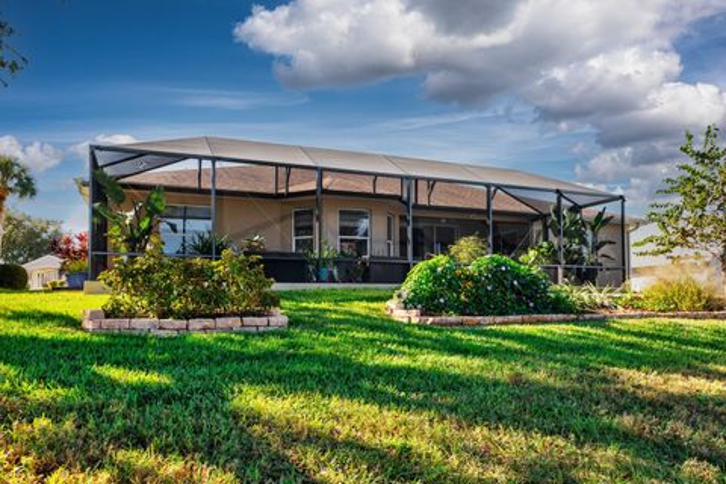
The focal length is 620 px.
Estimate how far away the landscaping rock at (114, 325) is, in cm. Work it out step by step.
Opposite edges: (101, 324), (129, 323)
Actual size ≈ 29.3 cm
Size in the image = √((129 − 101)² + (324 − 323)²) = 28 px
Distance = focal length × actual size / size in the image = 620 × 29.3 / 28 = 648.8 cm
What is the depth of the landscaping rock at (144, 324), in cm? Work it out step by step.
Opposite edges: (129, 324), (158, 324)
Actual size ≈ 31.3 cm
Size in the image = 158 − 129 = 29 px
Distance = focal length × actual size / size in the image = 620 × 31.3 / 29 = 669.2 cm
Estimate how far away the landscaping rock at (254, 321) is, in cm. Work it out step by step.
Opposite edges: (242, 321), (268, 321)
Actual size ≈ 29.6 cm
Size in the image = 268 − 242 = 26 px
Distance = focal length × actual size / size in the image = 620 × 29.6 / 26 = 705.8 cm
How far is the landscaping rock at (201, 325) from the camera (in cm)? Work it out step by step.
Opposite edges: (187, 324), (215, 324)
Actual size ≈ 30.3 cm
Size in the image = 215 − 187 = 28 px
Distance = focal length × actual size / size in the image = 620 × 30.3 / 28 = 670.9 cm
